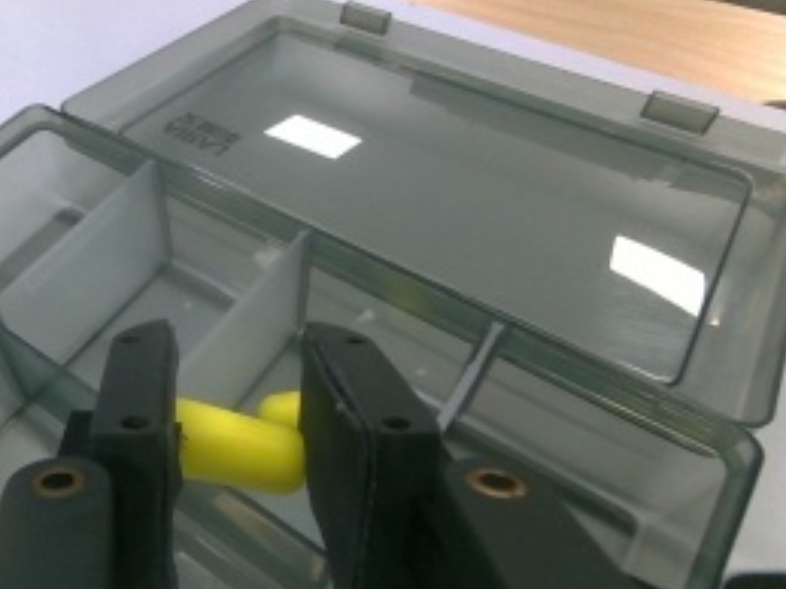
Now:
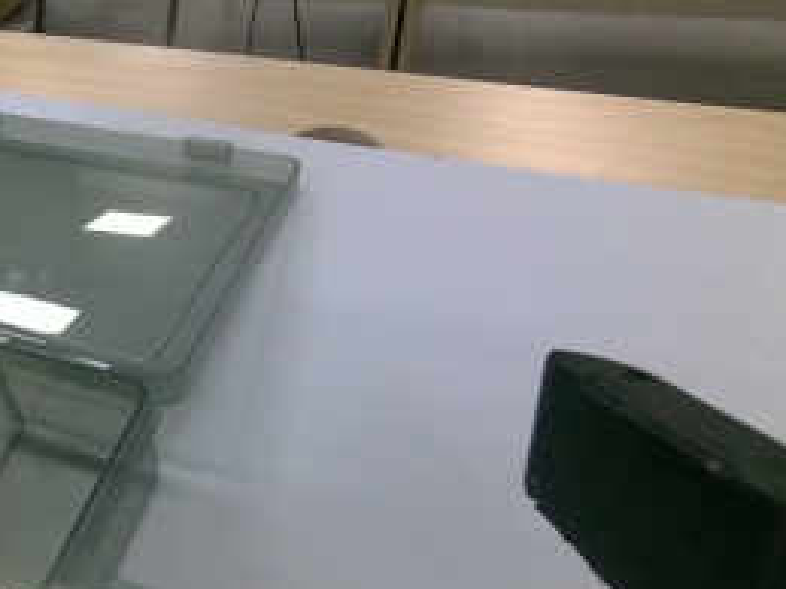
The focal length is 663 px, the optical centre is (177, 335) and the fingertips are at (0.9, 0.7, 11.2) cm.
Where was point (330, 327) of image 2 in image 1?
out of view
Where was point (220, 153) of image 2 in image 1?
[695, 119]
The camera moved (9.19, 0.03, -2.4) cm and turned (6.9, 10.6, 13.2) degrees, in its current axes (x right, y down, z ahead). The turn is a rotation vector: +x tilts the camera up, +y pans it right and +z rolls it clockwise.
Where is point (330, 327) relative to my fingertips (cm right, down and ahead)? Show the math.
Same point in image 1: out of view, so can't triangulate
Depth ~ 22.1 cm
Right of the camera = (x - centre x) * depth / focal length = (330 - 177) * 22.1 / 663 = 5.1 cm
Down from the camera = (y - centre y) * depth / focal length = (327 - 335) * 22.1 / 663 = -0.3 cm
Offset = (right, down, depth) - fingertips = (5.1, -0.3, 22.1) - (0.9, 0.7, 11.2) = (4.2, -1.0, 10.9) cm
Between the fingers? no
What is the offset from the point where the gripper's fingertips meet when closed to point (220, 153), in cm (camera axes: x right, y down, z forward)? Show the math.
Same point in image 1: (695, 119)
Lens distortion: small
Without the rotation = (695, 119) rotated by (-6.9, -10.6, -13.2) degrees = (464, 139)
Shift in x = 464 - 220 = 244 px
Pixels from centre = 464 - 177 = 287 px
Depth = (focal length * move right - pixels from centre * move ahead) / shift = (663 * 9.19 - 287 * (-2.4)) / 244 = (6092.97 - (-688.8)) / 244 = 6781.77 / 244 = 27.8 cm
Right of the camera = (x - centre x) * depth / focal length = (220 - 177) * 27.8 / 663 = 1.8 cm
Down from the camera = (y - centre y) * depth / focal length = (153 - 335) * 27.8 / 663 = -7.6 cm
Offset = (right, down, depth) - fingertips = (1.8, -7.6, 27.8) - (0.9, 0.7, 11.2) = (0.9, -8.3, 16.6) cm
Between the fingers? no
